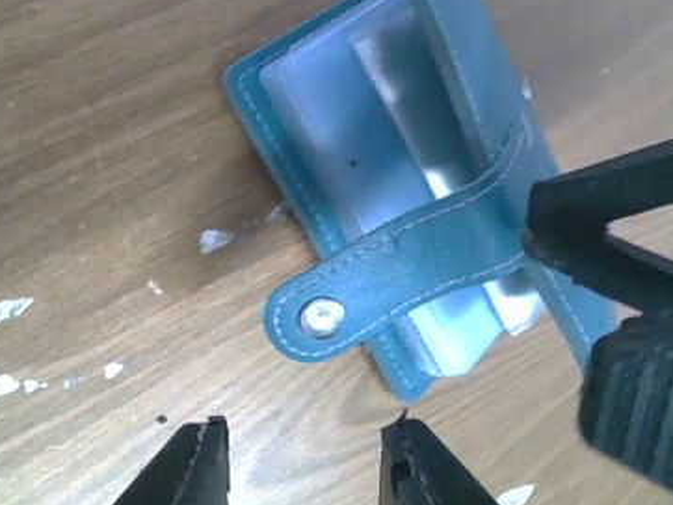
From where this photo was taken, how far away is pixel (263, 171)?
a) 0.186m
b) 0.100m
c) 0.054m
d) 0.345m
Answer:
a
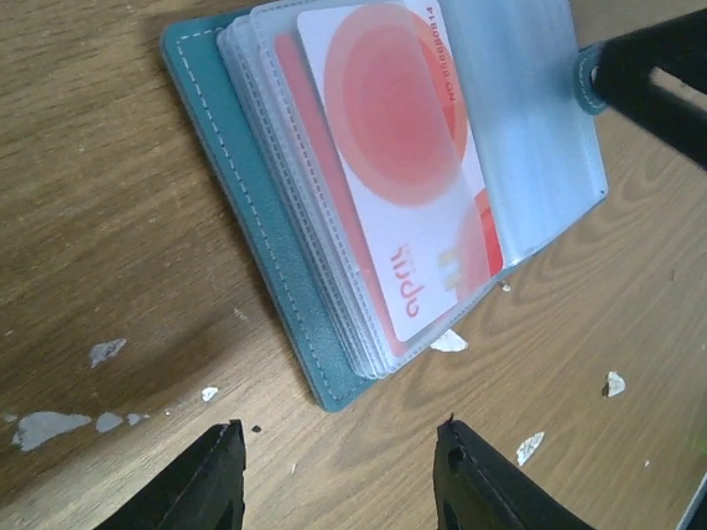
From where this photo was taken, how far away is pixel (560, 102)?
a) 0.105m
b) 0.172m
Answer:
b
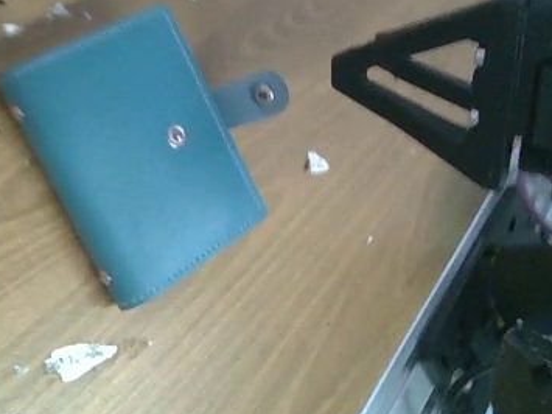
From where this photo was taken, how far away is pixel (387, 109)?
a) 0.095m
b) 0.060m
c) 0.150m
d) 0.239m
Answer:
d
